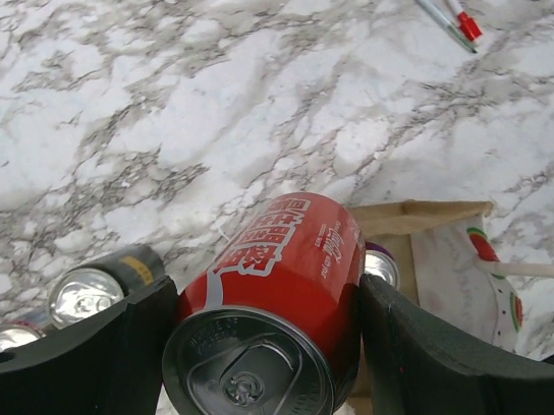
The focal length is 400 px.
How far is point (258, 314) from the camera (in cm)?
10.8
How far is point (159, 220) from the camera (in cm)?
43.7
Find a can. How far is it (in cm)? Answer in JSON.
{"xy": [261, 355], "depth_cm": 11.3}
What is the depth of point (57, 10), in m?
0.42
